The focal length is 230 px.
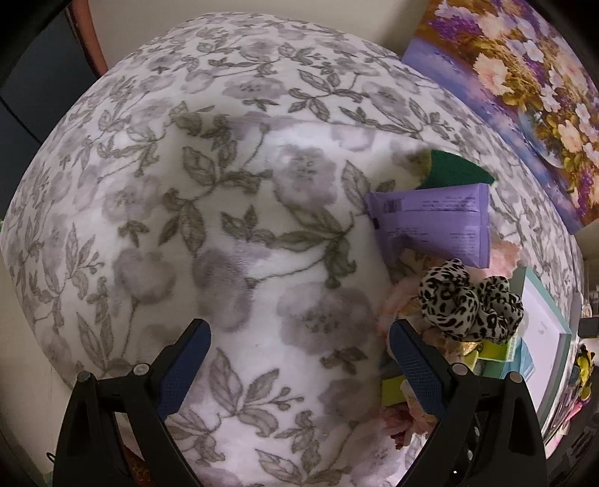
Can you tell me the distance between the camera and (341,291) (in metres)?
0.175

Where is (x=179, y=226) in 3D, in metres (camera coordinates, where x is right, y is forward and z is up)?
(-0.099, 0.172, 0.026)

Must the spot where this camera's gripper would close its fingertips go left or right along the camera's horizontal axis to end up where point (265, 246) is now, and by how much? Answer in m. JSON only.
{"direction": "left", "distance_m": 0.025}

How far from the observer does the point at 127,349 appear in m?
0.144

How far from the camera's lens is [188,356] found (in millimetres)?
86

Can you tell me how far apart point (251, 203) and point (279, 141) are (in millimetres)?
69

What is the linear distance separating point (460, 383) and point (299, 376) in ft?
0.407

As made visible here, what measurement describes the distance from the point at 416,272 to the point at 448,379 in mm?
137

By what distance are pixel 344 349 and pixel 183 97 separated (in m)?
0.322

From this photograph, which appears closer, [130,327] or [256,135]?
[130,327]

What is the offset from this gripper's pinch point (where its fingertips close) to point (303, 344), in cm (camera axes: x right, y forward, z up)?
(0.4, 3.3, -3.1)

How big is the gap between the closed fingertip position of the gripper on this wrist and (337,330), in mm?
53

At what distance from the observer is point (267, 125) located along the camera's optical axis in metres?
0.186

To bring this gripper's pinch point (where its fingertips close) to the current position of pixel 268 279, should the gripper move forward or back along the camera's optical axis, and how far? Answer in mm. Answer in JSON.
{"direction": "forward", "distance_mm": 41}

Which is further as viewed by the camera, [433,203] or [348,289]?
[348,289]

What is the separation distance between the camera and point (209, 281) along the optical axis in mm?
166

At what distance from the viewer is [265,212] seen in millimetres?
182

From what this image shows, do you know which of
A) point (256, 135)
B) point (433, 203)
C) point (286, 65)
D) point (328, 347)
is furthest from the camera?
point (286, 65)

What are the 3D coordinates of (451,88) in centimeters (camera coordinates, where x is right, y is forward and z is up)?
(27.6, 26.0, 30.6)

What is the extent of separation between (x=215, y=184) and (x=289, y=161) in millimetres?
69

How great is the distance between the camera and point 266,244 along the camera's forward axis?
17.6cm

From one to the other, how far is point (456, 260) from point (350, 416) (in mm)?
145

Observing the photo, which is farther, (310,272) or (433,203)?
(310,272)

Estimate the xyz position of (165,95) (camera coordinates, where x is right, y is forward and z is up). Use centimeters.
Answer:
(-17.1, 20.4, 20.7)

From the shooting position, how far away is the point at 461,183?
0.171 metres

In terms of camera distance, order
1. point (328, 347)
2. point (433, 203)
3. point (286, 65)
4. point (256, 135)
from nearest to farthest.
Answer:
point (433, 203)
point (328, 347)
point (256, 135)
point (286, 65)

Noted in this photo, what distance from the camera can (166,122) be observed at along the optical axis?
0.611 ft
